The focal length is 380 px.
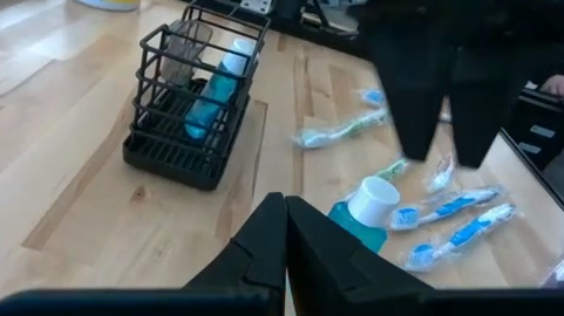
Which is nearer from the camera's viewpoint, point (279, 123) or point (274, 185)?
point (274, 185)

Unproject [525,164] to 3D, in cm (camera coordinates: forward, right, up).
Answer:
(51.4, 31.2, -0.8)

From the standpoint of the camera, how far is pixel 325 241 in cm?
7.7

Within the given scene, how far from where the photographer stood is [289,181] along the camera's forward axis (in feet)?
1.060

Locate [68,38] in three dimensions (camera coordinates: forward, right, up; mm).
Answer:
(424, -254, 143)

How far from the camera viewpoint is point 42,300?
1.32 inches

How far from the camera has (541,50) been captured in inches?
7.84

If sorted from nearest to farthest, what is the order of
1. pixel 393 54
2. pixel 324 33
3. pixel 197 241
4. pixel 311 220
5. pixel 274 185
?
pixel 311 220
pixel 393 54
pixel 197 241
pixel 274 185
pixel 324 33

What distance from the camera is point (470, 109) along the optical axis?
0.629ft

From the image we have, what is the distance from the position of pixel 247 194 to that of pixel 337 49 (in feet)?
1.576

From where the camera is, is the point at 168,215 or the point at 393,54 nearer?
the point at 393,54

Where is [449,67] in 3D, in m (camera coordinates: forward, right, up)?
(0.180, 0.077, 0.042)

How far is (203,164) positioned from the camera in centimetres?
28.7

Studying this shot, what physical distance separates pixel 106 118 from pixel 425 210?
0.957ft

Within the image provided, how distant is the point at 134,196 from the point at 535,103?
0.560 m

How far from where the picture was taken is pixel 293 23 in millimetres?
653

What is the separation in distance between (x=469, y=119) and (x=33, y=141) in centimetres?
28.5

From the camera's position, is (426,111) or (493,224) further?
(493,224)

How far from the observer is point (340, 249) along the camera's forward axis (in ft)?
0.240

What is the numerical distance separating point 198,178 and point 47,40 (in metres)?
0.284

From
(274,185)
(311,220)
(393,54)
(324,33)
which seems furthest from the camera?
(324,33)

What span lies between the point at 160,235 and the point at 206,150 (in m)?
0.084

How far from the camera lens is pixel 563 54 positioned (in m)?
0.201
